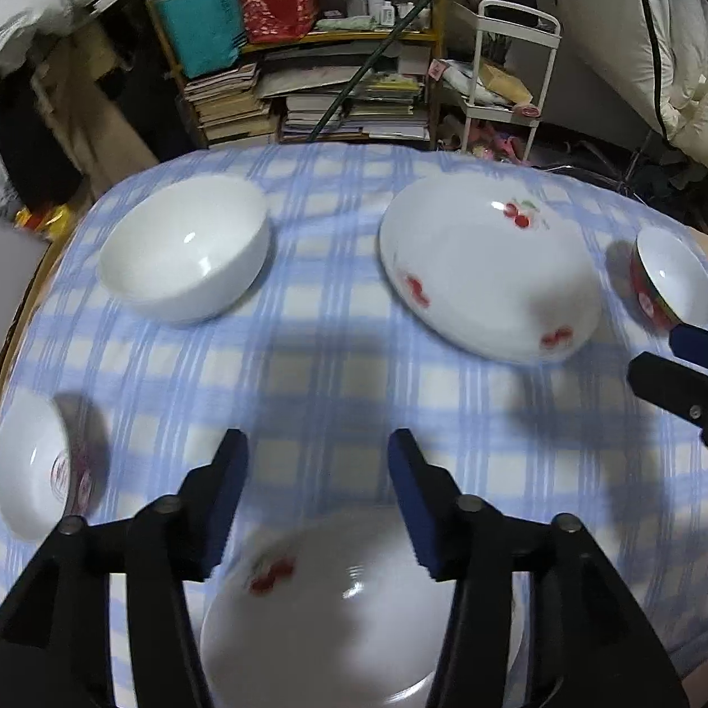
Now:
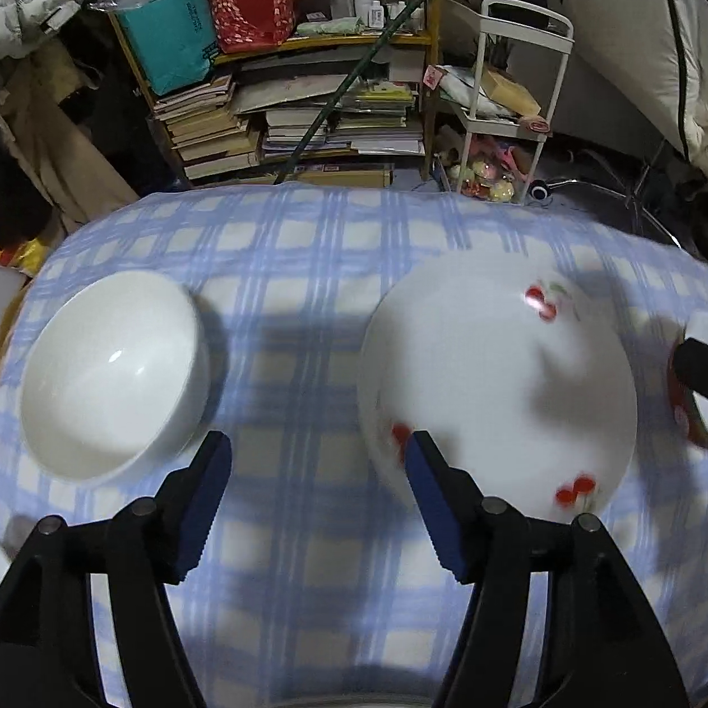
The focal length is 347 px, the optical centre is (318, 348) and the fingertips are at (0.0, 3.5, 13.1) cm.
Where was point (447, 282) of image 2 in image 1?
[439, 191]
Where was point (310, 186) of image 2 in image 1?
[335, 142]
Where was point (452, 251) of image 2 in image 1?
[445, 175]
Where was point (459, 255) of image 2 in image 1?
[447, 176]
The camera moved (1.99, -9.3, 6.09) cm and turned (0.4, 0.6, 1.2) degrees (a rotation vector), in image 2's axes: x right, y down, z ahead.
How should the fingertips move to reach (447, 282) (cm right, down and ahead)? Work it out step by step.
In image 1: (439, 191)
Lens distortion: too large to triangulate
Estimated depth ≈ 21.8 cm
Right of the camera ≈ 8.6 cm
Down from the camera ≈ -4.4 cm
From the fingertips = (right, down, depth) - fingertips = (8.6, -4.4, 21.8) - (0.0, 3.5, 13.1) = (8.6, -7.9, 8.7) cm
Between the fingers? no
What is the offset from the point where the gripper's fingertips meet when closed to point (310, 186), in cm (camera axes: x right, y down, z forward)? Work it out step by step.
In image 1: (335, 142)
Lens distortion: too large to triangulate
Estimated depth ≈ 30.2 cm
Right of the camera ≈ -0.8 cm
Down from the camera ≈ -15.3 cm
From the fingertips = (right, down, depth) - fingertips = (-0.8, -15.3, 30.2) - (0.0, 3.5, 13.1) = (-0.8, -18.8, 17.1) cm
Between the fingers? no
